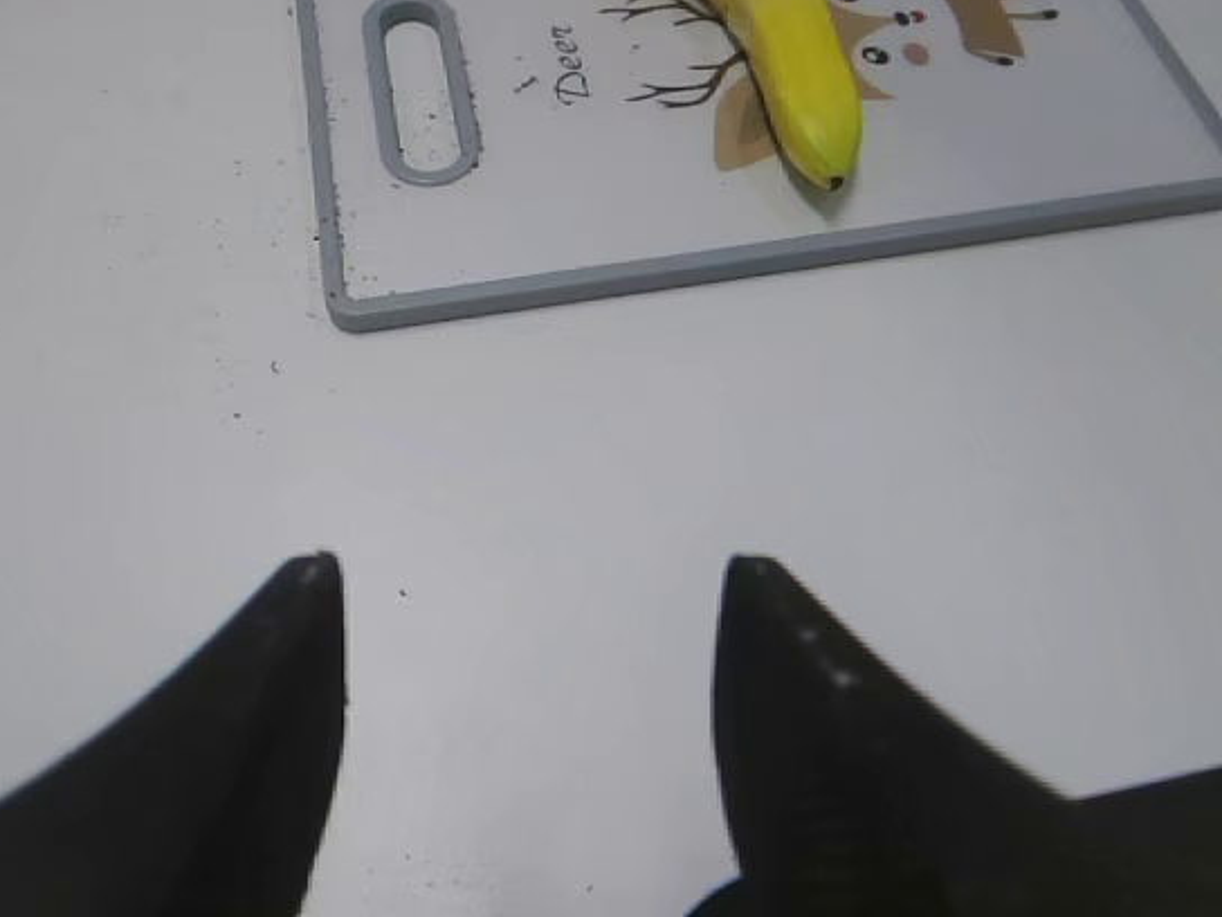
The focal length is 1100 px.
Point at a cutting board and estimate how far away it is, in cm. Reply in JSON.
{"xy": [540, 135], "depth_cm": 44.7}
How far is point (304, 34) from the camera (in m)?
0.482
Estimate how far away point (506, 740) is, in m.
0.328
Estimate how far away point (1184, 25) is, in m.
0.471
